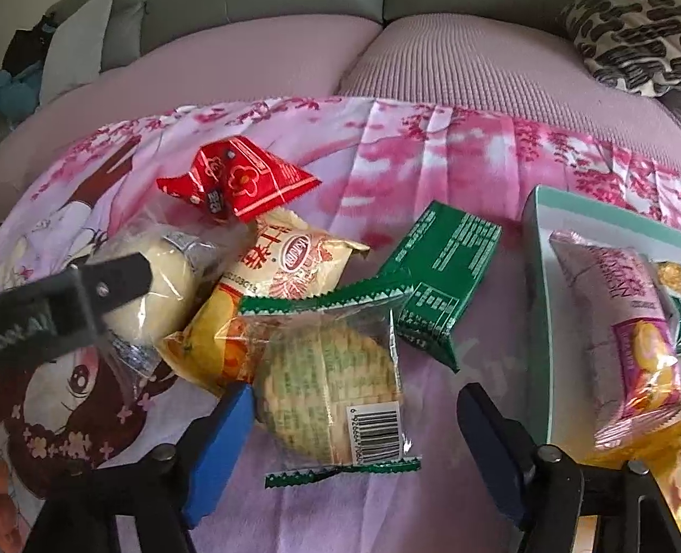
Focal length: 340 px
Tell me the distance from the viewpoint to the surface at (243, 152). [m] It's roughly 0.173 metres from the lens.
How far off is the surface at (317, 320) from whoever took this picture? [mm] It's about 117 millimetres away.
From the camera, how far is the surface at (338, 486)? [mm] About 114 millimetres.
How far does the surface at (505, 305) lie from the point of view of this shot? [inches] 6.0 inches or so.
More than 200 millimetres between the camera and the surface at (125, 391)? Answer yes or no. No.
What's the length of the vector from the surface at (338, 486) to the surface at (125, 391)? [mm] That's roughly 121 millimetres.
